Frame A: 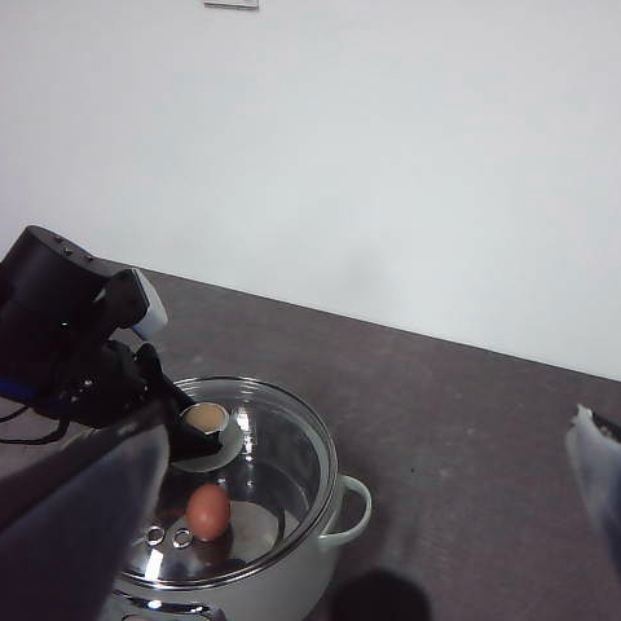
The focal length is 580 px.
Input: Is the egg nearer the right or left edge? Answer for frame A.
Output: Left
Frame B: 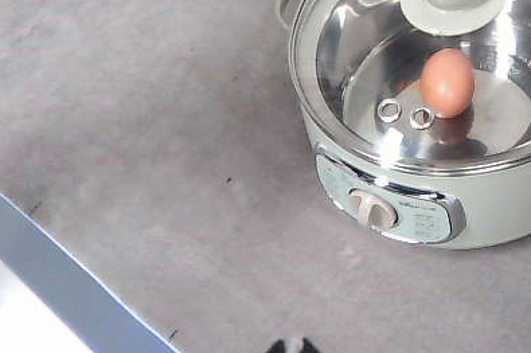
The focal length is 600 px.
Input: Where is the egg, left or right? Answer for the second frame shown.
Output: Right
